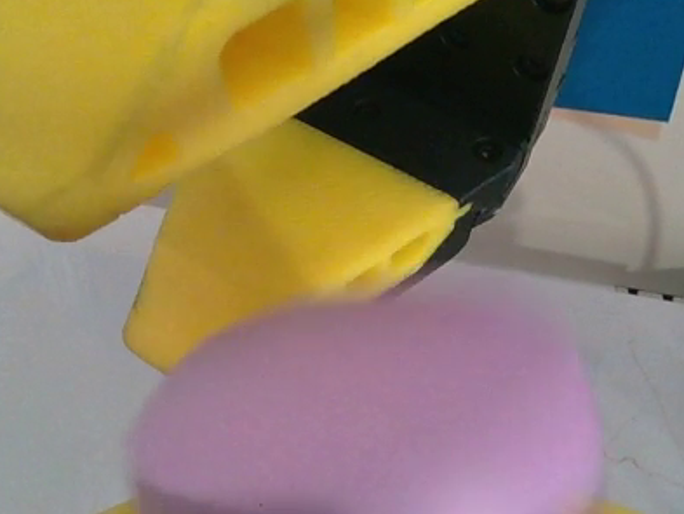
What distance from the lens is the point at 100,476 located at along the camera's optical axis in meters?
0.400

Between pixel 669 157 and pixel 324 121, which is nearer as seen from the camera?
pixel 324 121

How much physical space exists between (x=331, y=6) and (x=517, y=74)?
65mm

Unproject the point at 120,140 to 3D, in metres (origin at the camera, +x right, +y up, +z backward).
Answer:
(-0.019, 0.010, -0.060)

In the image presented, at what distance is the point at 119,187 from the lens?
0.065 meters

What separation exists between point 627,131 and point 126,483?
48.0cm

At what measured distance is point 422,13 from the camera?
74mm

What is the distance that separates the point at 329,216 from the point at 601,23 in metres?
0.506

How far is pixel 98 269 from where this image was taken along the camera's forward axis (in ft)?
1.928

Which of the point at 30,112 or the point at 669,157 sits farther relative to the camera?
the point at 669,157

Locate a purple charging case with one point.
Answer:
(369, 460)

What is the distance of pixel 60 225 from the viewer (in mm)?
67

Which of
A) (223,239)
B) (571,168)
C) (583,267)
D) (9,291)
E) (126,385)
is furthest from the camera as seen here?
(583,267)

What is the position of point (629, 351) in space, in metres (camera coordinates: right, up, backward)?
(0.216, -0.071, -0.509)

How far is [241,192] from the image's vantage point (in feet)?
0.425

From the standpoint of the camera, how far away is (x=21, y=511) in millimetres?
378

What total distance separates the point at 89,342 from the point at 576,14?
465 millimetres

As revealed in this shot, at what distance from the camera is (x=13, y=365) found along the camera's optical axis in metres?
0.483
